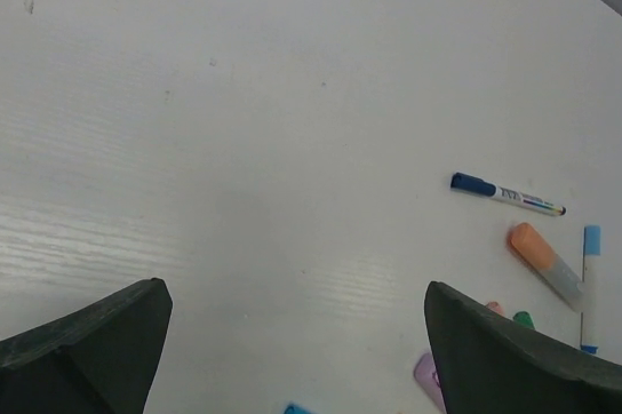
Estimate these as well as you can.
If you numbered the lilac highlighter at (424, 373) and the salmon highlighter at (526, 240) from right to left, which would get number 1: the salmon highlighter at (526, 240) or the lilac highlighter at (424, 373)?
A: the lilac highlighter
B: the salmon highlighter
B
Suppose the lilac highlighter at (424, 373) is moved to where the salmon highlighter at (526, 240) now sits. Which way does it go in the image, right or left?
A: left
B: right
B
